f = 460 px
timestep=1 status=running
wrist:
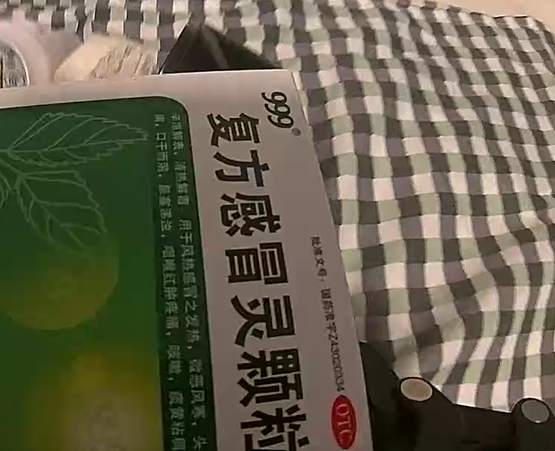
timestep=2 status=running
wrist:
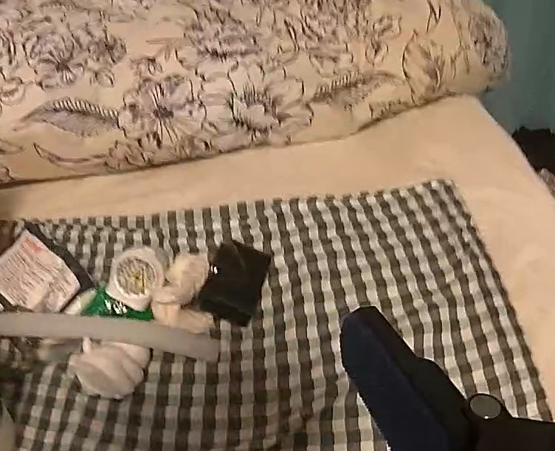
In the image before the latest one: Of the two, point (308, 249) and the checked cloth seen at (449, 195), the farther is the checked cloth seen at (449, 195).
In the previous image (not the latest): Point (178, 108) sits 0.093 m from the camera.
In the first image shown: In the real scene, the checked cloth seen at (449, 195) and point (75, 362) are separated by 0.176 m, point to point.
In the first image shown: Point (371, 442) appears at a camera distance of 0.073 m.
